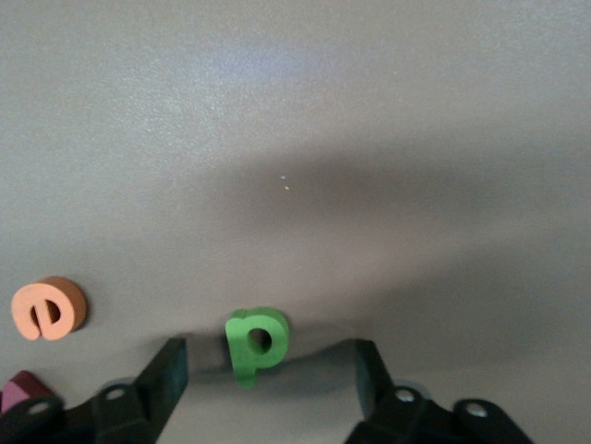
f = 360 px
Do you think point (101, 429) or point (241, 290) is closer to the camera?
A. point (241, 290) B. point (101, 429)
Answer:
B. point (101, 429)
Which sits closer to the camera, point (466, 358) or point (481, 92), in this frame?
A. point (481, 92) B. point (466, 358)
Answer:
A. point (481, 92)
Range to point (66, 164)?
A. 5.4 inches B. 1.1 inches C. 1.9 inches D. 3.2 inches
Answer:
A. 5.4 inches
